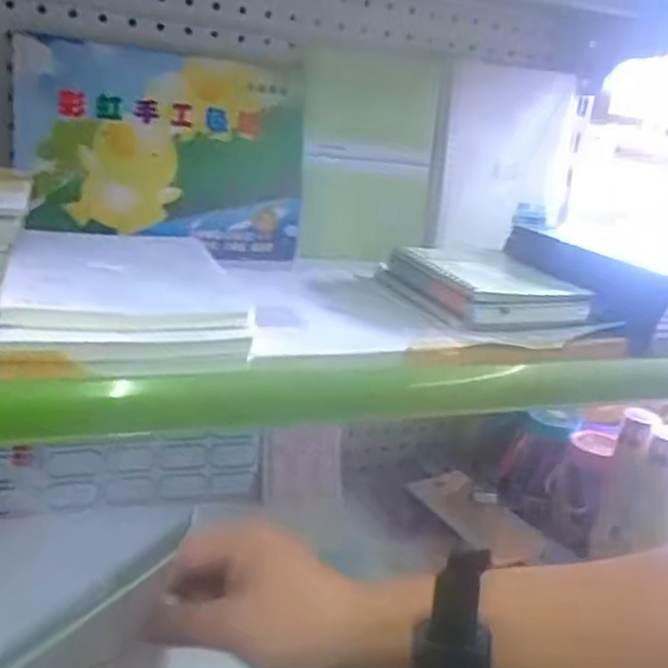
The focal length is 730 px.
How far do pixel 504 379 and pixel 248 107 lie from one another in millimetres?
380

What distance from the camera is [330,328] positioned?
504 millimetres

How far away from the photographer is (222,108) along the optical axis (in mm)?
680

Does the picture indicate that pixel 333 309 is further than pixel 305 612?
Yes

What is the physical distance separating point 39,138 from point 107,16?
12.5cm

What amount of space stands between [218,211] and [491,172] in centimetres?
32.1

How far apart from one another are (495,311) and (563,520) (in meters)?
0.36

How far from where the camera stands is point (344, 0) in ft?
2.35

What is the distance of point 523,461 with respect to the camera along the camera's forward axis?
0.84m

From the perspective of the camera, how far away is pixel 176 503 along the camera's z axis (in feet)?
2.62

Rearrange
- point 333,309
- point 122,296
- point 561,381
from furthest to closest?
point 333,309
point 561,381
point 122,296

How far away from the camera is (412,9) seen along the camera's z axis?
743 mm

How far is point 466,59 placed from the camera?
78.9 centimetres

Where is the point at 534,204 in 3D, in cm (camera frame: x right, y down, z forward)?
(23.1, -15.0, 84.1)

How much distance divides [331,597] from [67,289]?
0.23 m

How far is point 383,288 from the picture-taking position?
24.02 inches

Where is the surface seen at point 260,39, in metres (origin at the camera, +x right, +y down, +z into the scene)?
(-0.070, -0.281, 0.692)

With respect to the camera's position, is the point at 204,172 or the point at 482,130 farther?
the point at 482,130

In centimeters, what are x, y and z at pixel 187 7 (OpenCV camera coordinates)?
(-13.3, -29.8, 66.1)

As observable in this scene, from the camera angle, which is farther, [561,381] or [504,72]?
[504,72]

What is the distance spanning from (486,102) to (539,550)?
19.25 inches

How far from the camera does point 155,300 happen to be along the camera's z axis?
0.44 meters

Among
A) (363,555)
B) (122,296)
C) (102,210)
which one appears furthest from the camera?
(363,555)
